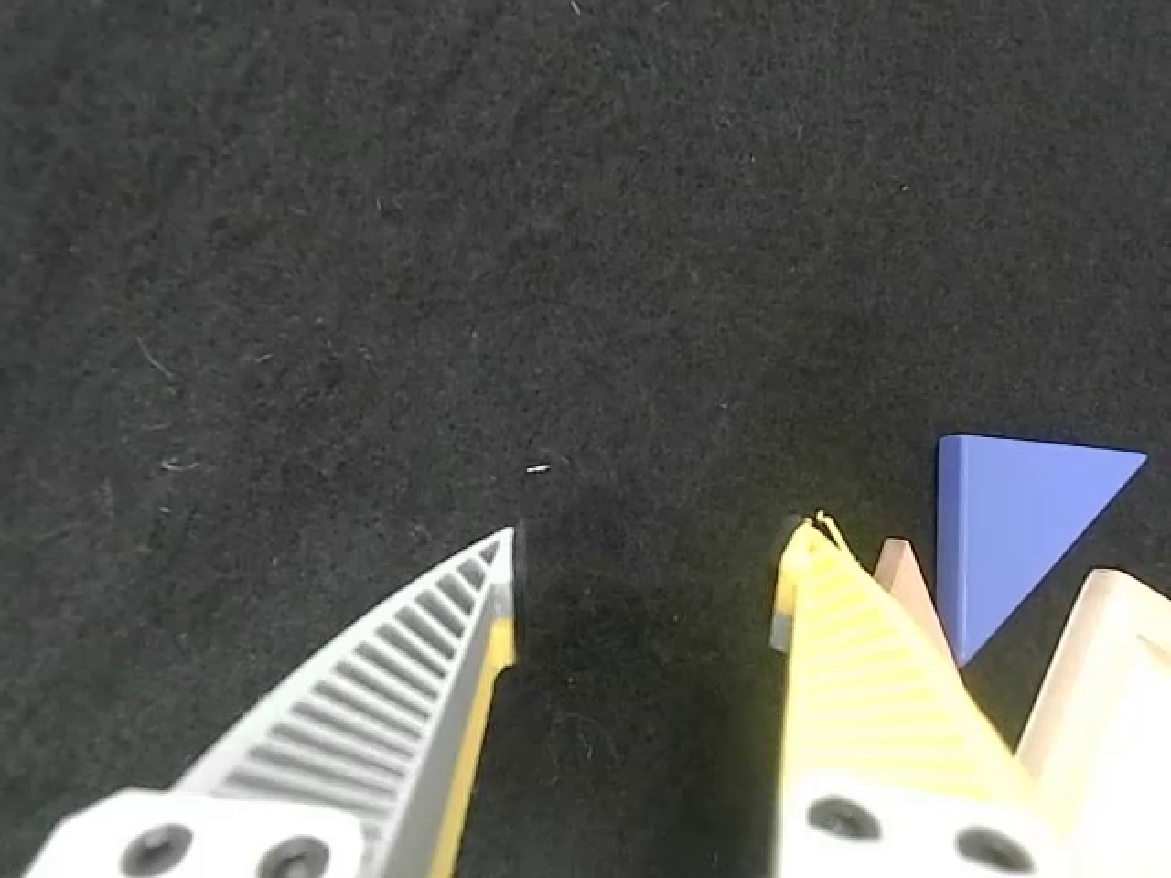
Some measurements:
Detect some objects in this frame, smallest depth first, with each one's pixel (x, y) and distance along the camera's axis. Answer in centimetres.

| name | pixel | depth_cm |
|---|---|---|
| light wooden block | [897, 571] | 16.7 |
| blue triangular block | [1009, 509] | 17.2 |
| light wooden block | [1096, 736] | 17.2 |

